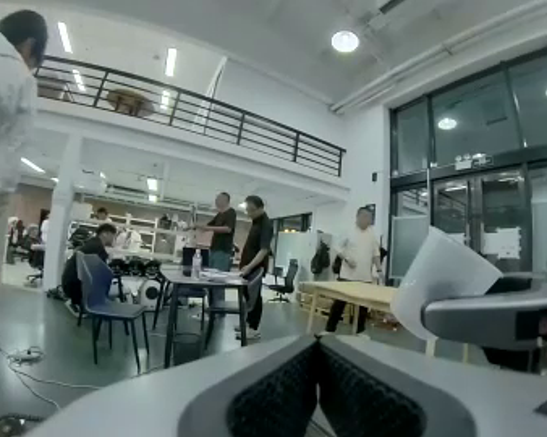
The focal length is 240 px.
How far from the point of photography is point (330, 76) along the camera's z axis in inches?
204.88

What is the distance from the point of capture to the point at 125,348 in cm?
188.4

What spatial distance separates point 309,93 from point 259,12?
203.2cm

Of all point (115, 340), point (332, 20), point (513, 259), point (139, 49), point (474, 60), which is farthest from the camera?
point (139, 49)

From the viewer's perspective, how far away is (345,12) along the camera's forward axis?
12.382ft

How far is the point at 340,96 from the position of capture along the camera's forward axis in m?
5.441

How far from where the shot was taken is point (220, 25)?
4.048 m

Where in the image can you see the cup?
(447, 280)

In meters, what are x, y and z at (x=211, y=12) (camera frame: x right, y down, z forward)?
(-1.308, -3.924, 3.889)

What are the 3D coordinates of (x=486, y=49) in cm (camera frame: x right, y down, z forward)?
(342.9, -289.4, 267.1)

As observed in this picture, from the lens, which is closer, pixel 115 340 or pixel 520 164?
pixel 115 340

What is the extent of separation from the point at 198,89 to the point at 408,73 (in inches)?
211.66

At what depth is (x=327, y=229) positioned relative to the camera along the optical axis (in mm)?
5619

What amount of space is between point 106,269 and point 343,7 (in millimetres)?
5472

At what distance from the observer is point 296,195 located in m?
5.338

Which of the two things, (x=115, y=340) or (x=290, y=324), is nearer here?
(x=115, y=340)

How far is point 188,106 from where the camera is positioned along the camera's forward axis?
179.02 inches

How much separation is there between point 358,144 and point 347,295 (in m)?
4.325
